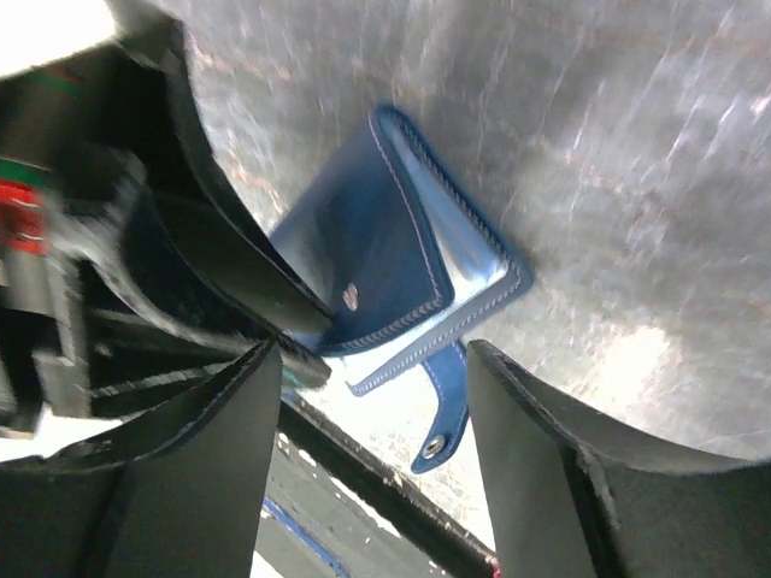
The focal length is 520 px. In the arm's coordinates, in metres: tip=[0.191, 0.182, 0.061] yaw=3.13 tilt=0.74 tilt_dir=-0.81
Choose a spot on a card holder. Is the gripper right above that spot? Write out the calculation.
Card holder: pixel (393, 246)
Going straight down, the gripper lands at: (415, 320)
Gap right in the picture: about -0.013 m
Gap up in the picture: about 0.022 m
Picture right, in the arm's axes = (cos(yaw), sin(yaw)) = (cos(3.13), sin(3.13)) = (-1.000, 0.012)
Picture up, in the arm's axes = (-sin(yaw), cos(yaw)) = (-0.012, -1.000)
Move = gap right * picture right + gap up * picture up = -0.013 * (-1.000, 0.012) + 0.022 * (-0.012, -1.000) = (0.013, -0.022) m
New position = tip + move = (0.191, 0.182) + (0.013, -0.022) = (0.204, 0.160) m
Distance to move = sqrt(0.013^2 + (-0.022)^2) = 0.026 m
Lined up (within 0.02 m)? 0.026 >= 0.02, so no
